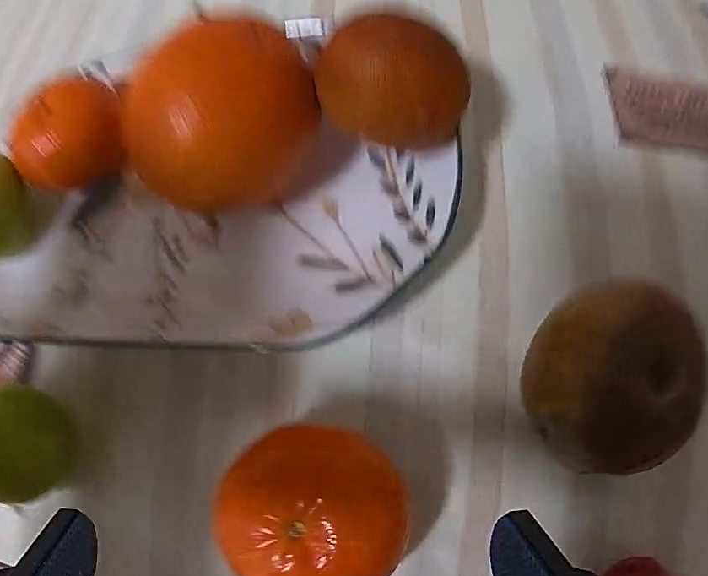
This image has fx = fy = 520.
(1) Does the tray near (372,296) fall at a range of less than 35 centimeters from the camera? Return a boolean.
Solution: True
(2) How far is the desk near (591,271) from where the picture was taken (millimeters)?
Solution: Approx. 203 millimeters.
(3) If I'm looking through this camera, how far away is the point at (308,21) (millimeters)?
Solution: Approx. 269 millimeters.
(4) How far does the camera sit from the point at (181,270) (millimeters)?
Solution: Approx. 223 millimeters.
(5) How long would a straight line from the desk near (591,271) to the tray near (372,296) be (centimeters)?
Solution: Approx. 9.5 centimeters.
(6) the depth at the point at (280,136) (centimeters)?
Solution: Approx. 17.9 centimeters.
